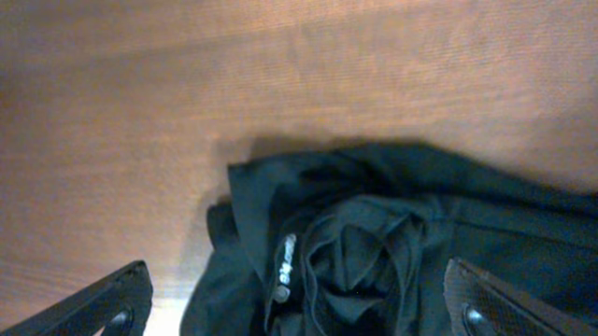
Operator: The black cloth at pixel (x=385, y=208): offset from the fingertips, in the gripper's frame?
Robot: Right: 69 mm; down: 64 mm; forward: 134 mm
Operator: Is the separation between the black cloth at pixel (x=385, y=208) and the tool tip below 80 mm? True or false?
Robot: False
